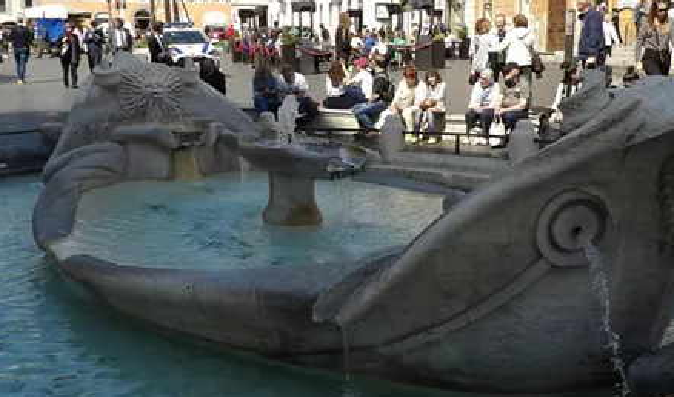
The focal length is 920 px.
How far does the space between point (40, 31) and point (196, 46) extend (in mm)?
24662

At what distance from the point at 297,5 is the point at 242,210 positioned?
48529 millimetres

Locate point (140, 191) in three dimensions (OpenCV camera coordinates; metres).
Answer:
(-1.98, -0.07, 9.46)

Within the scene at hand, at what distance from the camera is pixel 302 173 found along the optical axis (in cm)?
791

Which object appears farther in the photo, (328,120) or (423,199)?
(328,120)

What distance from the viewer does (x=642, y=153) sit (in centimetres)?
398

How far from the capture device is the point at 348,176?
25.4 ft

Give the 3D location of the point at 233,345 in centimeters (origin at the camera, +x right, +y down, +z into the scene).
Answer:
(-60, 86, 544)

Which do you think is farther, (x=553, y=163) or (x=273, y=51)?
(x=273, y=51)

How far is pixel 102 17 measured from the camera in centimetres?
7099

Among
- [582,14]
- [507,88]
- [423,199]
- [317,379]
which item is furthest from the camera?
[582,14]

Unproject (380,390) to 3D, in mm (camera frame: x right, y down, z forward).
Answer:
(237, 1028, 4966)

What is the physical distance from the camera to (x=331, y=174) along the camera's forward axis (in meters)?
7.72

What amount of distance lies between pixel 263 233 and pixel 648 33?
8.15m

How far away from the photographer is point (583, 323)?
4.45 meters

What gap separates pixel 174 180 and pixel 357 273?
5511 millimetres

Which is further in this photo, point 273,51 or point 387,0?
point 387,0

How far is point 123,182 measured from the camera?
9.63 metres

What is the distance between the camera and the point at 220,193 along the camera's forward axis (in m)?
9.72

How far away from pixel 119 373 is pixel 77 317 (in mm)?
1057

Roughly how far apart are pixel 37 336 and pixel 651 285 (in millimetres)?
3796

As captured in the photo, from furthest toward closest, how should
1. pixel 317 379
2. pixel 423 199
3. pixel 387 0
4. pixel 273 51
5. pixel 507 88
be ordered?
pixel 387 0 > pixel 273 51 > pixel 507 88 > pixel 423 199 > pixel 317 379

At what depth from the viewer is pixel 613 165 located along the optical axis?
404 centimetres
